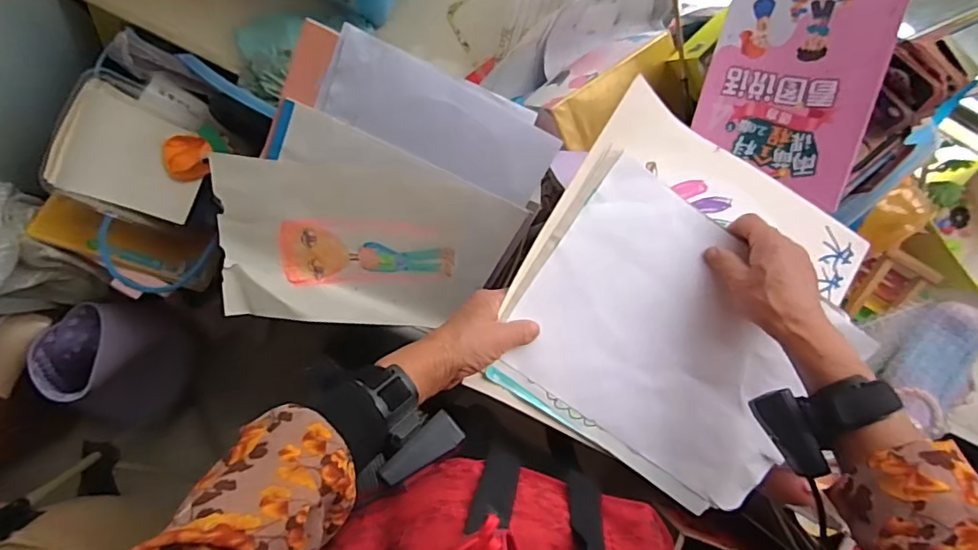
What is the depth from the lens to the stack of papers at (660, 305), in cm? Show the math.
Edge pixels: (545, 222), (805, 394)
Actual size across the view ≈ 30.3 cm
Size in pixels = √((805 − 545)² + (394 − 222)²) = 312 px
Focal length ≈ 540 px
Depth = focal length × actual size / size in pixels = 540 × 30.3 / 312 = 52.4 cm
